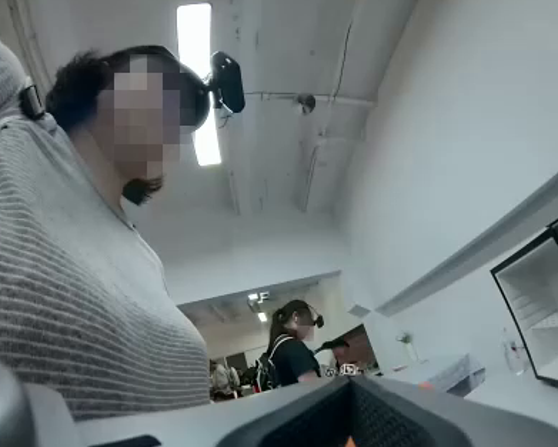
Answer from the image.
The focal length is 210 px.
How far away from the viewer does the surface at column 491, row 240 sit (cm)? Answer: Depth: 91.6 centimetres.
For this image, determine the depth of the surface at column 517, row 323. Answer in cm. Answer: 37.6 centimetres.
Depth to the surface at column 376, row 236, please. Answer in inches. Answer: About 80.3 inches.
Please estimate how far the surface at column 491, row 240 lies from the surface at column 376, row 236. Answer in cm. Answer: The distance is about 116.6 centimetres.
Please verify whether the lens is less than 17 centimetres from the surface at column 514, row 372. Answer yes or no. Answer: no
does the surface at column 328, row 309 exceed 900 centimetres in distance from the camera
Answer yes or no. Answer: no
